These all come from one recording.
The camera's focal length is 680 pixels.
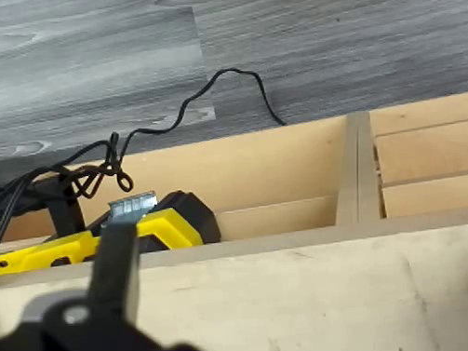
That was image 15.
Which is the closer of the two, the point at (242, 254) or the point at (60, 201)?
The point at (242, 254).
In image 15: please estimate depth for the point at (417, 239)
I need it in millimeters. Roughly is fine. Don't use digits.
Four hundred twenty-eight millimetres.
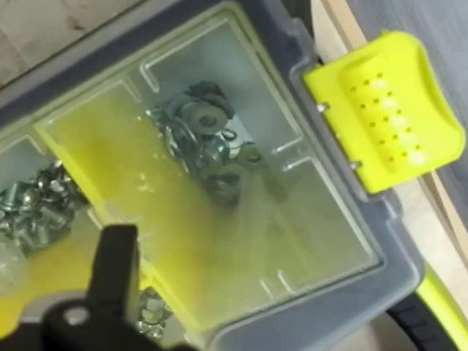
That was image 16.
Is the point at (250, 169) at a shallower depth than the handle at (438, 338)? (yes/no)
Yes.
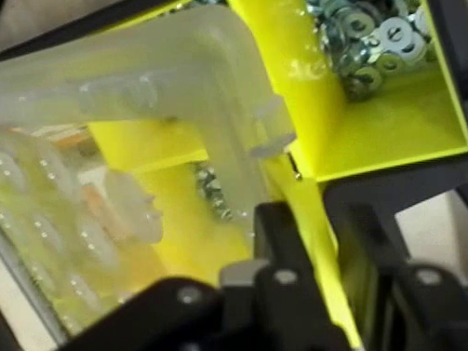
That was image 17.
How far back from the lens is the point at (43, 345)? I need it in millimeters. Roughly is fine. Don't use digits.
Six hundred eighty-one millimetres.
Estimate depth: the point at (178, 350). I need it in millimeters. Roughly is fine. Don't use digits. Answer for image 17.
One hundred eleven millimetres.
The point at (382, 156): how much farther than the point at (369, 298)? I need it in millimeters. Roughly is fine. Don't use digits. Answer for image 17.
One hundred eighty-six millimetres.
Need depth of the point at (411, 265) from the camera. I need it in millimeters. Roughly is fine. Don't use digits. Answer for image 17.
One hundred thirty-four millimetres.
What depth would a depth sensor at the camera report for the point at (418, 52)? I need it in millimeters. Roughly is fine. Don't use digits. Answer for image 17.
Three hundred sixty-eight millimetres.
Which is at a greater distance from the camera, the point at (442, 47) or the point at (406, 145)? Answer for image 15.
The point at (442, 47).
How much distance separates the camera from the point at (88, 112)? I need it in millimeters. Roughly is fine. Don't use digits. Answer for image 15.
One thousand four hundred twenty millimetres.
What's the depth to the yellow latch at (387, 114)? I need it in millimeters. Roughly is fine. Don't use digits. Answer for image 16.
Two hundred fifteen millimetres.
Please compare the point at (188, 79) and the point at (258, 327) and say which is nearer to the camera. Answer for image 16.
The point at (188, 79).
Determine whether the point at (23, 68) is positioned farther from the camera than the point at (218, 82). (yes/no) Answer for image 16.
Yes.
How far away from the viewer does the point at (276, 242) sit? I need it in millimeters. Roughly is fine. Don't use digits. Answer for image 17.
One hundred forty-nine millimetres.
